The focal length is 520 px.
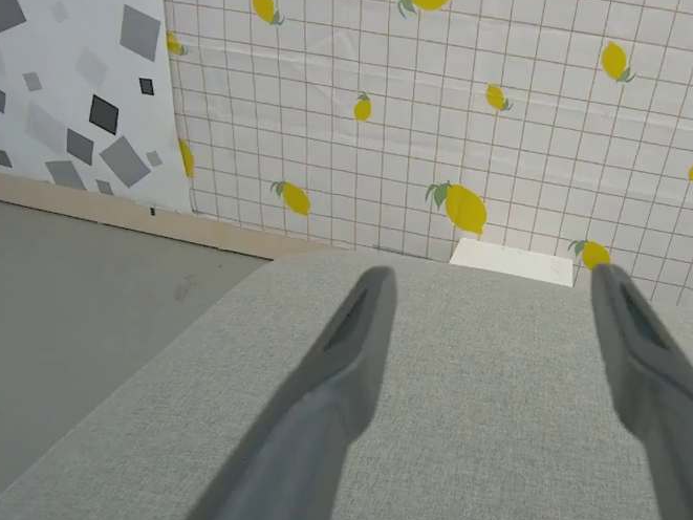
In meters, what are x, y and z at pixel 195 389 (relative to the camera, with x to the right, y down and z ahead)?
(-0.087, 0.076, 0.336)

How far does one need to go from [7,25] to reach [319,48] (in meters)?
0.655

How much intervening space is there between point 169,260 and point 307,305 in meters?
0.853

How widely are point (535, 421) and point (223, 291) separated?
34.69 inches

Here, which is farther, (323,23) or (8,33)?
(8,33)

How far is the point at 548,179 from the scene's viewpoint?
867 millimetres

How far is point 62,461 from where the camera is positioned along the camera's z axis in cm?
29.7

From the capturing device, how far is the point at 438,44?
0.839 metres

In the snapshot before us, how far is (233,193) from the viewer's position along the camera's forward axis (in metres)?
1.139

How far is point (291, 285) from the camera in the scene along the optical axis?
1.471 feet

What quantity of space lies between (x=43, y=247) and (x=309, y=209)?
0.585 meters

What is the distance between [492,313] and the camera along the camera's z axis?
39.3cm

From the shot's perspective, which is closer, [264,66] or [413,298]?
[413,298]

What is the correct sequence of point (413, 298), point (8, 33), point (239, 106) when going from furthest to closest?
point (8, 33)
point (239, 106)
point (413, 298)

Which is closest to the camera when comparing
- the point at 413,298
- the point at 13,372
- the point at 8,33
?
the point at 413,298

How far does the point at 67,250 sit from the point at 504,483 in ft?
3.918

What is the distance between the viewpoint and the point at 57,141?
1.245 m

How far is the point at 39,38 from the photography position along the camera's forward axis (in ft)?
3.720

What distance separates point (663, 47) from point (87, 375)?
40.47 inches

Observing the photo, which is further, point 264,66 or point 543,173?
point 264,66

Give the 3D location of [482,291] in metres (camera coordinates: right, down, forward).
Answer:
(0.113, 0.027, 0.426)

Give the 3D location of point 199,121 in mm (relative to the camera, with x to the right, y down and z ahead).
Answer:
(-279, -273, 1085)

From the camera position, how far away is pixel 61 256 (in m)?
1.218
